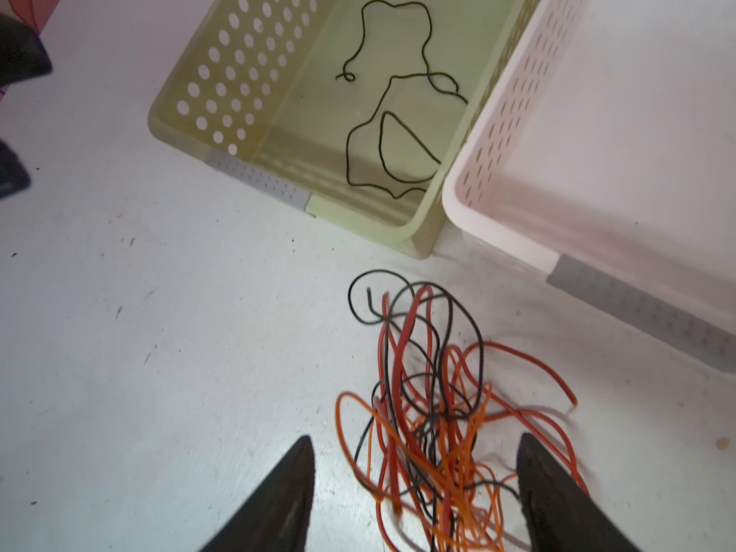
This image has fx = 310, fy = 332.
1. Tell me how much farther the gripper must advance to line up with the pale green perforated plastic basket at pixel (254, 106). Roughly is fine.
Around 247 mm
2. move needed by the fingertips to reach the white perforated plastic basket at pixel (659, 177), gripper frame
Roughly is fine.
Right 178 mm, up 47 mm and forward 159 mm
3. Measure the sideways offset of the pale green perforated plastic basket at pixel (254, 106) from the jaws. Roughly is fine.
Left 134 mm
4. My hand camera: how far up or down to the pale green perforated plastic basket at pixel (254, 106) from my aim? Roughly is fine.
Up 89 mm
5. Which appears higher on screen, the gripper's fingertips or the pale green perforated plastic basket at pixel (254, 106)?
The pale green perforated plastic basket at pixel (254, 106)
